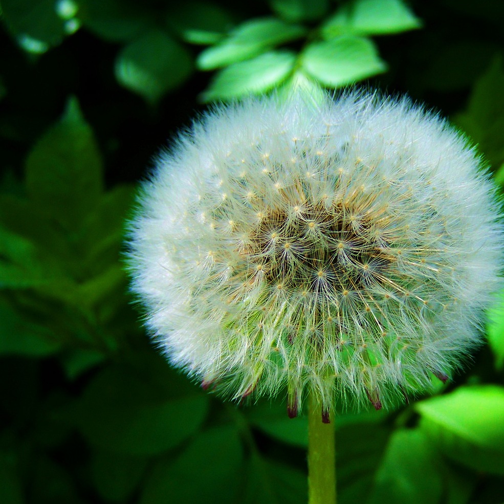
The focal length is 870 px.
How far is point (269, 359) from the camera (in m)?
0.221
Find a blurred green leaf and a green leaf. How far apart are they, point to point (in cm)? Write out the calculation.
Blurred green leaf: pixel (139, 411), depth ≈ 26.9 cm
Green leaf: pixel (487, 430), depth ≈ 25.8 cm
Difference in the image plane ≈ 10.5 cm
Depth difference = 26.9 - 25.8 = 1.1 cm
Straight-line distance = √(difference in the image plane² + depth difference²) = √(10.5² + 1.1²) = 10.6 cm
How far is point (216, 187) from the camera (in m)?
0.232
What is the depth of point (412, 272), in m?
0.223
